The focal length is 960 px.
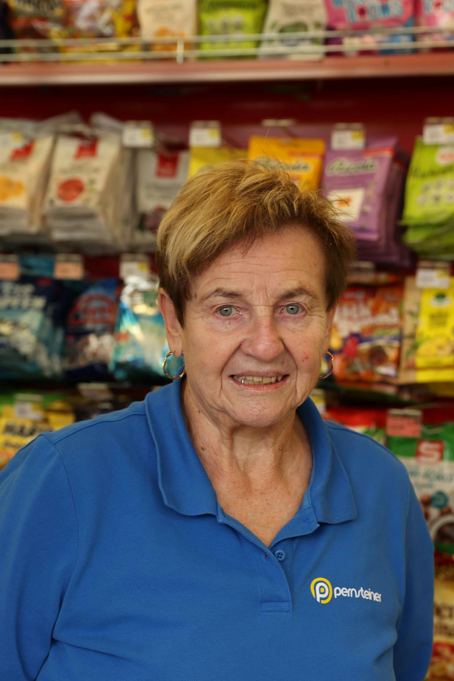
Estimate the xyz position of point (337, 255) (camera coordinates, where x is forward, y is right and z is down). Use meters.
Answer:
(1.57, 0.18, -0.14)

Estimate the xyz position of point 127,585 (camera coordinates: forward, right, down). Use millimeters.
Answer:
(1325, -138, 340)

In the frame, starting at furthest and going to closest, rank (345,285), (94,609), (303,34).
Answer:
(303,34) → (345,285) → (94,609)

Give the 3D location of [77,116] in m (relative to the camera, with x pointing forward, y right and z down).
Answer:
(3.00, -0.46, -0.69)

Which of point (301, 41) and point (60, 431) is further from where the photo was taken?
point (301, 41)

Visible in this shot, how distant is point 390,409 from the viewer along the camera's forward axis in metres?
2.63

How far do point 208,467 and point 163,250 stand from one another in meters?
0.36

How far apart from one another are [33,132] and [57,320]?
59 centimetres

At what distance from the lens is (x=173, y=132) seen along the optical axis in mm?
3169

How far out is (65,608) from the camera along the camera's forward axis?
4.34 feet

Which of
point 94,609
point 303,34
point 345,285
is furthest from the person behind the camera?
point 303,34

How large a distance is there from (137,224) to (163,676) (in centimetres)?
185

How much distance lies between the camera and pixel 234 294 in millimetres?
1439

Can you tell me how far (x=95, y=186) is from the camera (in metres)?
2.79

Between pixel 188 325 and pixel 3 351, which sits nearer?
pixel 188 325

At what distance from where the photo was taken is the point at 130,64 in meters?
2.75

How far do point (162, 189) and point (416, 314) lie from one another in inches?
34.0

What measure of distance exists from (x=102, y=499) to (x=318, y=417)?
0.44 metres

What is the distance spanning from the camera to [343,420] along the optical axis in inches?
106

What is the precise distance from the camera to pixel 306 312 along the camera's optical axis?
4.86 ft

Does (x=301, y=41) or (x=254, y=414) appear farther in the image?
(x=301, y=41)

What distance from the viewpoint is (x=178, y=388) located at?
1579mm

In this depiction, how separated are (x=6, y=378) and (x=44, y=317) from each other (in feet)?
1.12
